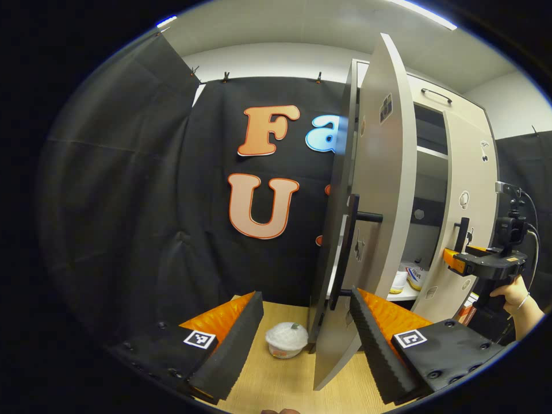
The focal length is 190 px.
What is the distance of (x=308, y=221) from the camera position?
31.21 inches

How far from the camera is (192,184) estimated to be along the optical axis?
0.786m

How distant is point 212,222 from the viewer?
852mm

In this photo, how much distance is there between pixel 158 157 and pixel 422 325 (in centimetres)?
83.2

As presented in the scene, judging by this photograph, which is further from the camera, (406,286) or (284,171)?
(284,171)

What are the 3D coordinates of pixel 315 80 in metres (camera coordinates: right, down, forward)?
(0.166, -0.745, 0.720)

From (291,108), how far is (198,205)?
666 mm

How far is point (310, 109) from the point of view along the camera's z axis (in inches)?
28.96

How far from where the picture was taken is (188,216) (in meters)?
0.782

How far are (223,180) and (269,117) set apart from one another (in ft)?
1.274

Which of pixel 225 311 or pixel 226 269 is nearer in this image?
pixel 225 311

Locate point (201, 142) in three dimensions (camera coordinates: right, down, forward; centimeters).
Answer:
(-36.5, -34.1, 78.1)

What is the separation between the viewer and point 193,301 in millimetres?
768

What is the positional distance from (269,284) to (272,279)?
1.77 inches

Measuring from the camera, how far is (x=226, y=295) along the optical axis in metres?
0.899

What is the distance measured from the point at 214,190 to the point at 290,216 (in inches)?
15.09

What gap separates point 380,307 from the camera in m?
0.096

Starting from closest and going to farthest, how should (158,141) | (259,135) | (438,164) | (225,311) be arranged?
(225,311)
(438,164)
(158,141)
(259,135)

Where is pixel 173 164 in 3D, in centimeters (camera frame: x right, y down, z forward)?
(-45.2, -20.7, 69.1)

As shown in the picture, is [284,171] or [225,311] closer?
[225,311]

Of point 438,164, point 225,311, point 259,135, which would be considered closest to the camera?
point 225,311

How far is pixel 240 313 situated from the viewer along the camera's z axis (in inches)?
4.24

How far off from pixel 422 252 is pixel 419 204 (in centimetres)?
26.7
